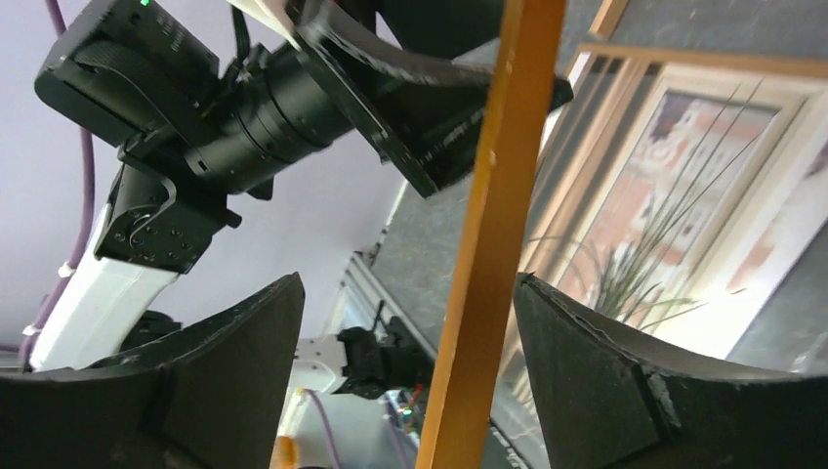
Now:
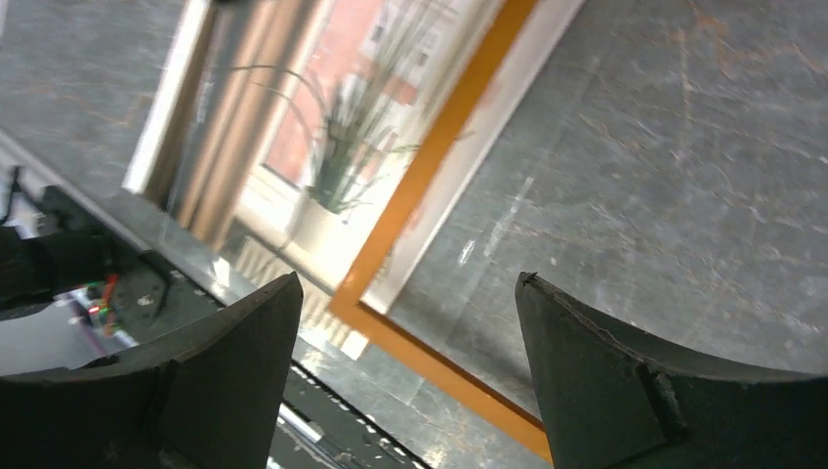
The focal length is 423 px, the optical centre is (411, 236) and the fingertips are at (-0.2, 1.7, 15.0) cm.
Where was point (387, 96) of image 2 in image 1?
[654, 258]
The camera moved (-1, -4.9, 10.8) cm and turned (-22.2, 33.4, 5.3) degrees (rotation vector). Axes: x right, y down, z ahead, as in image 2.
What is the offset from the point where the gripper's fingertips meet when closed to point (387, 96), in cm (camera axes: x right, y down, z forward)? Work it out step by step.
In image 1: (654, 258)
Lens distortion: small, but the parallax is too slight for a reliable depth
Estimated depth: about 33.2 cm
Right of the camera = (x - centre x) * depth / focal length = (387 - 411) * 33.2 / 423 = -1.9 cm
Down from the camera = (y - centre y) * depth / focal length = (96 - 236) * 33.2 / 423 = -11.0 cm
Offset = (right, down, depth) - fingertips = (-1.9, -11.0, 33.2) - (-0.2, 1.7, 15.0) = (-1.7, -12.7, 18.2) cm
Between the fingers? no
